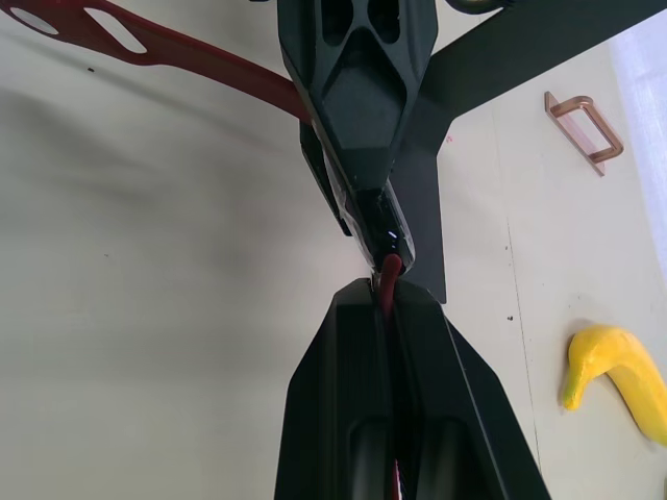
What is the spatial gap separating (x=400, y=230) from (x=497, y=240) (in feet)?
0.801

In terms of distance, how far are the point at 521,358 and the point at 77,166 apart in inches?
11.47

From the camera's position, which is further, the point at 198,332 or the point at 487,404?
the point at 198,332

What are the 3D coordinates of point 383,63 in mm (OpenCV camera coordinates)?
(10, -36, 78)

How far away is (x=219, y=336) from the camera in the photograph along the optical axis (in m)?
0.159

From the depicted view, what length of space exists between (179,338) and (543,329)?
28.0 centimetres

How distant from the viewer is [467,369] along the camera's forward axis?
65mm

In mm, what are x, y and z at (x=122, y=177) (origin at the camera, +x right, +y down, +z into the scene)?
(-78, -26, 151)

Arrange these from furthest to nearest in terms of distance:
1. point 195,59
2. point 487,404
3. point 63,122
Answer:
point 63,122 → point 195,59 → point 487,404

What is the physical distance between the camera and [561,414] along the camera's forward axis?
310 millimetres

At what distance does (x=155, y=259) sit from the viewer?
15.2 cm

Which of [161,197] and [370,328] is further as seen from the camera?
[161,197]

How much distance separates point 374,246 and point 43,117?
12.9cm

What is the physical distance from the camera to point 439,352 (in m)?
0.066

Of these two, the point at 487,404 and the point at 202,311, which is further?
the point at 202,311

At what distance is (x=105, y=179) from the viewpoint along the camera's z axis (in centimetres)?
14.7

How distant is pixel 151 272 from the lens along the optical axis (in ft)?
0.493

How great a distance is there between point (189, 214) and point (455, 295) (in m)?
0.170

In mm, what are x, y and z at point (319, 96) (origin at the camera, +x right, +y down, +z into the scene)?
(-3, -28, 75)

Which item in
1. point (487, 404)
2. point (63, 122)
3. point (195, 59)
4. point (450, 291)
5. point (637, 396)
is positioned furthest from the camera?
point (637, 396)

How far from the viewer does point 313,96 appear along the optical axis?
7.5 cm

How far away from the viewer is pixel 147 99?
162 millimetres

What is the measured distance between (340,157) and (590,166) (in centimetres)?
50.0
